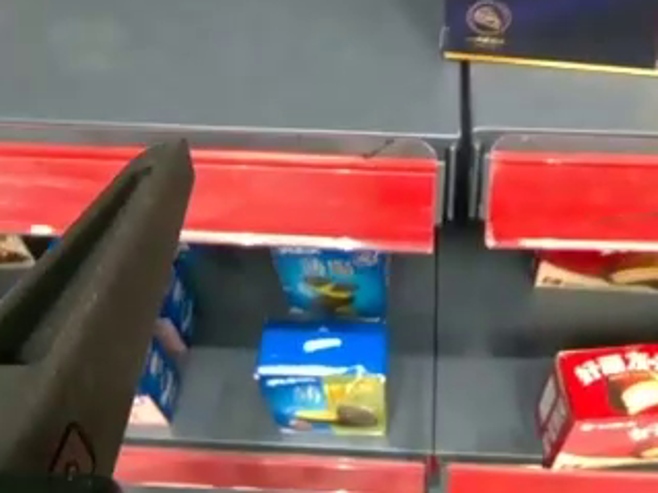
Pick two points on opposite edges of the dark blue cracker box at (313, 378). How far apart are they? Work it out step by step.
Actual span ≈ 9.8 cm
Opposite edges: (256, 378), (386, 378)
Span in the image = 386 − 256 = 130 px
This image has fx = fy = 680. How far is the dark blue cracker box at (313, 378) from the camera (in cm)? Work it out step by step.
Depth = focal length × actual span ÷ span in the image = 680 × 9.8 ÷ 130 = 51.3 cm
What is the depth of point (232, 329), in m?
0.665
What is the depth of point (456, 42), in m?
0.280
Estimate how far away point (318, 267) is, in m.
0.595
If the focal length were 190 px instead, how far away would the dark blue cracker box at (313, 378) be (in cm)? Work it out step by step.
Depth = focal length × actual span ÷ span in the image = 190 × 9.8 ÷ 130 = 14.3 cm
